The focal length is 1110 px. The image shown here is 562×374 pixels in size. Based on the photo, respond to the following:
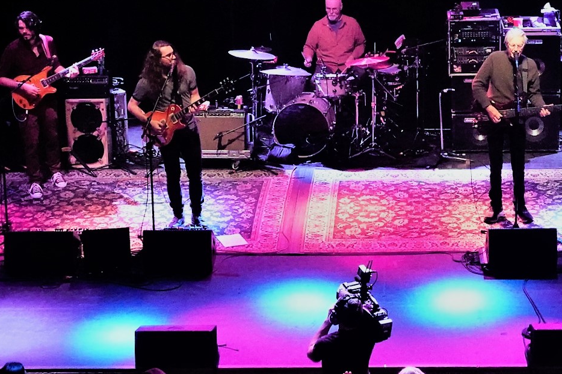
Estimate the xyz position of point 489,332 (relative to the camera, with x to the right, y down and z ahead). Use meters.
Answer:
(1.57, 1.10, 8.38)

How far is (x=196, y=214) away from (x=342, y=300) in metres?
3.84

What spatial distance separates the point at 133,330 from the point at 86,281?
49.3 inches

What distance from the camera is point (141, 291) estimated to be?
9605mm

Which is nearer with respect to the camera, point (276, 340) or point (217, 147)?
point (276, 340)

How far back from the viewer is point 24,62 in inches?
456

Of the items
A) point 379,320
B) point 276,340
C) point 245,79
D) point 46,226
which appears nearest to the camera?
point 379,320

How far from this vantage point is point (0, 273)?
10.1 meters

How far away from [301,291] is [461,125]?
442 cm

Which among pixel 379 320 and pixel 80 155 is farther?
pixel 80 155

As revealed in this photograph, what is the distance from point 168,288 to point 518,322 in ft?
9.82

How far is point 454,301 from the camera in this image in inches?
356

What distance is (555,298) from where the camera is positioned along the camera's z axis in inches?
354

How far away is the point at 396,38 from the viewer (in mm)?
14141

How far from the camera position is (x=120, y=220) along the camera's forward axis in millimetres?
11228

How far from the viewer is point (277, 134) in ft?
41.2

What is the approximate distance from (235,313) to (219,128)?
4.21 m

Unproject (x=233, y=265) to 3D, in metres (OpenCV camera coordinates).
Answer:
(-0.42, 0.70, 10.12)

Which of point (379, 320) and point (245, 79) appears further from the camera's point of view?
point (245, 79)

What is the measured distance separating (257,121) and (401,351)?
5.43 meters

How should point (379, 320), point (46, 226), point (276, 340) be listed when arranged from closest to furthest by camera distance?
point (379, 320) → point (276, 340) → point (46, 226)

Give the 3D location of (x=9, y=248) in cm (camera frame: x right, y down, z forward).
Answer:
(-234, 53, 994)

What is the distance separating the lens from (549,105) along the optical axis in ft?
34.0
